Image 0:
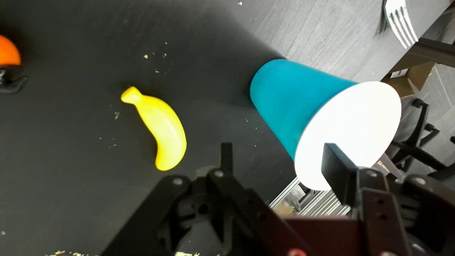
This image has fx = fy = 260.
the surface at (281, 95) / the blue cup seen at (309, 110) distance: 4 cm.
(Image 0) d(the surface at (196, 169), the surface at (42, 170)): 16 cm.
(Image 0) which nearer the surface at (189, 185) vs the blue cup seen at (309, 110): The surface at (189, 185).
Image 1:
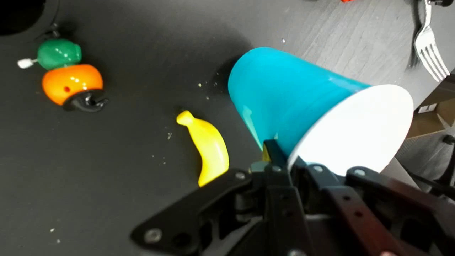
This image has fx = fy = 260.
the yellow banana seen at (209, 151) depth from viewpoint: 28 cm.
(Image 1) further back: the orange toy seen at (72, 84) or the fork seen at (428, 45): The fork.
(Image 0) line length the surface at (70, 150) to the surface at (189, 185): 19 cm.
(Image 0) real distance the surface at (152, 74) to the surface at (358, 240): 21 cm.
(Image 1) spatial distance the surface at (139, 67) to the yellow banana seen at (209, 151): 11 cm.
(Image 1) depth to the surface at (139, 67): 24 cm.
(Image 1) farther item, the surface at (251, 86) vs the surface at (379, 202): The surface at (251, 86).
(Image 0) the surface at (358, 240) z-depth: 8 cm.
